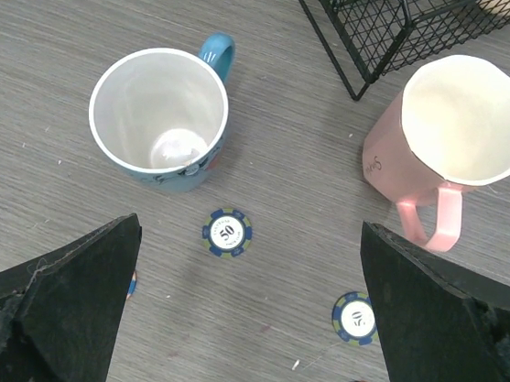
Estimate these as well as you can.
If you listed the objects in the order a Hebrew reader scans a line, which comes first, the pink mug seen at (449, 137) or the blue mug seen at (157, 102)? the pink mug
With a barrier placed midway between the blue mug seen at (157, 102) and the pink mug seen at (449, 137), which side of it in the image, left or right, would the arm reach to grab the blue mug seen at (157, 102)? left
